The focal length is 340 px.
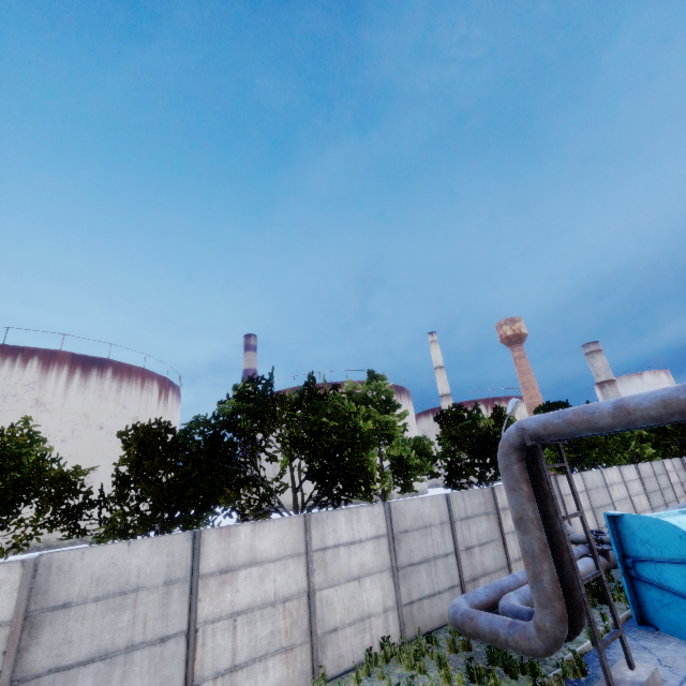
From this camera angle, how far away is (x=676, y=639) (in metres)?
8.59

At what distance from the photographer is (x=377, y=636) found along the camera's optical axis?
945cm

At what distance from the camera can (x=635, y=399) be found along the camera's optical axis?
617 centimetres

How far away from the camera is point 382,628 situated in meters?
9.60

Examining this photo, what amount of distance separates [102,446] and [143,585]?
217ft

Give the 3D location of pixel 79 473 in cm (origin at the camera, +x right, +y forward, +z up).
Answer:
(-925, 1206, -458)

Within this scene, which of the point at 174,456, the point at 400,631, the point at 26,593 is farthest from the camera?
the point at 174,456

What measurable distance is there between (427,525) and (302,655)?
5294mm

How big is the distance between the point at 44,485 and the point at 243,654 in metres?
9.13

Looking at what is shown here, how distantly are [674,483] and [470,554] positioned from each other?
87.4 feet

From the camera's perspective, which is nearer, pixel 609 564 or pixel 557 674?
pixel 557 674

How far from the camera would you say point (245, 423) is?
1415 cm

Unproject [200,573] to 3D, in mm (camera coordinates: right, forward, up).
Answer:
(-3198, 7723, -5201)

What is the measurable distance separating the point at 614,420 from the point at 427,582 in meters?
8.04

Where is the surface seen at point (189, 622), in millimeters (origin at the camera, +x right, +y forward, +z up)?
(-3270, 7293, -5937)

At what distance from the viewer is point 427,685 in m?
7.20

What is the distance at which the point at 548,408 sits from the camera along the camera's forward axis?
27031 millimetres

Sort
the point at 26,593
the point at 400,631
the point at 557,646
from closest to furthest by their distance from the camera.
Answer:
the point at 26,593, the point at 557,646, the point at 400,631

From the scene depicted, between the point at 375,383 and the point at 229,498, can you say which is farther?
the point at 375,383

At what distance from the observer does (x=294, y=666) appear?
26.5 feet

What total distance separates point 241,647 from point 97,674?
107 inches

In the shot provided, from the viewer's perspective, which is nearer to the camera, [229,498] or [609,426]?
[609,426]

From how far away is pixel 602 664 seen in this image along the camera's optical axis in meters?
6.10
